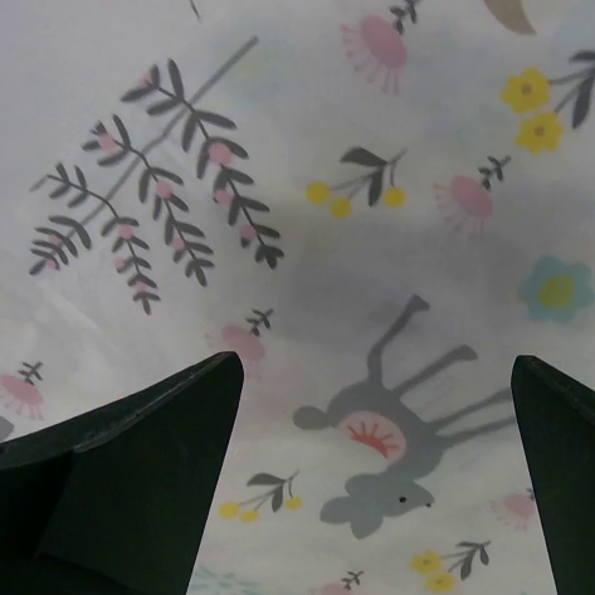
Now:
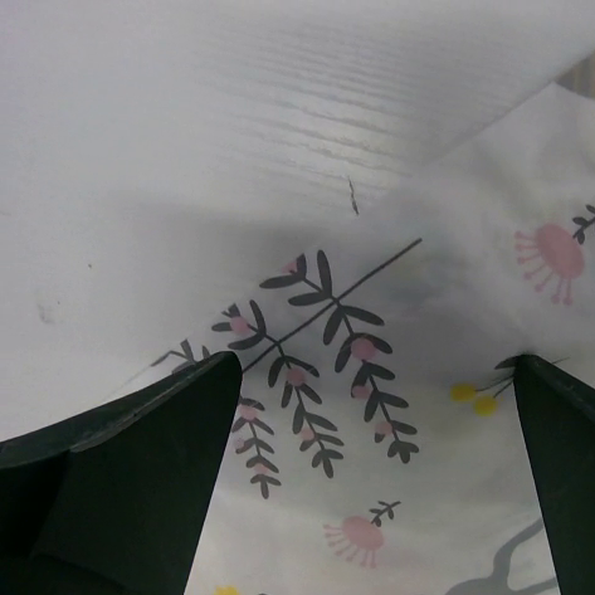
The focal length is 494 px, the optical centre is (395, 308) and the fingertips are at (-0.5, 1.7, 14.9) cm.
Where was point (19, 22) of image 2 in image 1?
out of view
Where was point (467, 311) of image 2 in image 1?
[309, 108]
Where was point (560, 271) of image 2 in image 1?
[386, 61]
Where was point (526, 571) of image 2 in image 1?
[398, 368]
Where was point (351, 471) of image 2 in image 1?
[222, 278]
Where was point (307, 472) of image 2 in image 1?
[182, 283]
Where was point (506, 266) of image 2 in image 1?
[337, 60]
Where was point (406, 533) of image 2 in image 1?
[284, 343]
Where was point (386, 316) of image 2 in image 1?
[237, 119]
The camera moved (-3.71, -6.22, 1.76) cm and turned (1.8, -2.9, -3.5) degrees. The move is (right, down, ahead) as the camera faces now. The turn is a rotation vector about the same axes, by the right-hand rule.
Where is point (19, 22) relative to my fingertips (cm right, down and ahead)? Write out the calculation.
In image 1: out of view, so can't triangulate
Estimated depth ≈ 13.0 cm
Right of the camera = (x - centre x) * depth / focal length = (19 - 395) * 13.0 / 494 = -9.9 cm
Down from the camera = (y - centre y) * depth / focal length = (22 - 308) * 13.0 / 494 = -7.5 cm
Offset = (right, down, depth) - fingertips = (-9.9, -7.5, 13.0) - (-0.5, 1.7, 14.9) = (-9.4, -9.2, -1.9) cm
Would closing now pinch that exact spot? no
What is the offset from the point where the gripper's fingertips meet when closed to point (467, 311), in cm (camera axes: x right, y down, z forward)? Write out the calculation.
In image 1: (309, 108)
Lens distortion: small
With the camera's turn undone = (309, 108) rotated by (-1.8, 2.9, 3.5) degrees = (347, 123)
Disparity in y = 123 - 311 = -188 px
Pixels from centre = 123 - 308 = -185 px
Depth = (focal length * move down - pixels from centre * move ahead) / disparity = (494 * (-6.22) - (-185) * 1.76) / (-188) = (-3072.68 - (-325.6)) / (-188) = -2747.08 / (-188) = 14.6 cm
Right of the camera = (x - centre x) * depth / focal length = (467 - 395) * 14.6 / 494 = 2.1 cm
Down from the camera = (y - centre y) * depth / focal length = (311 - 308) * 14.6 / 494 = 0.1 cm
Offset = (right, down, depth) - fingertips = (2.1, 0.1, 14.6) - (-0.5, 1.7, 14.9) = (2.6, -1.6, -0.3) cm
Would closing now pinch that exact spot? maybe
